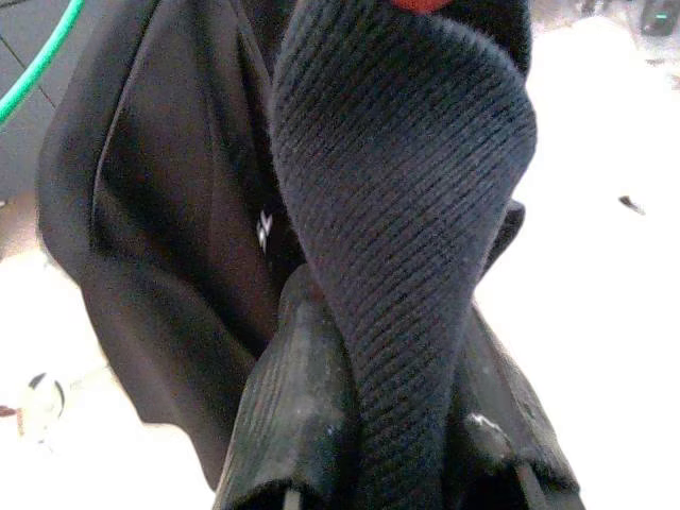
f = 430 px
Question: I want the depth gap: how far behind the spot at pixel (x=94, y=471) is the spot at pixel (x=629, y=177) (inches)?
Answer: 10.2 inches

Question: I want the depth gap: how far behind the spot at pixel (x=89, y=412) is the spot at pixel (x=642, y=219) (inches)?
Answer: 5.2 inches

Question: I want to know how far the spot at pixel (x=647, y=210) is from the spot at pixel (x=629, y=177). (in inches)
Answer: 4.1 inches

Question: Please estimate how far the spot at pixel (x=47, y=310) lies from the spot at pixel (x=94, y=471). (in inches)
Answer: 15.3 inches

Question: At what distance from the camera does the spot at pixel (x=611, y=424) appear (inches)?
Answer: 28.0 inches

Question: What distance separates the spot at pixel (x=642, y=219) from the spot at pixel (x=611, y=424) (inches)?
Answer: 19.0 inches

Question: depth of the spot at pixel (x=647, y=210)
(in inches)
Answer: 37.7 inches

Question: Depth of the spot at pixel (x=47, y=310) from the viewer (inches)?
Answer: 37.5 inches

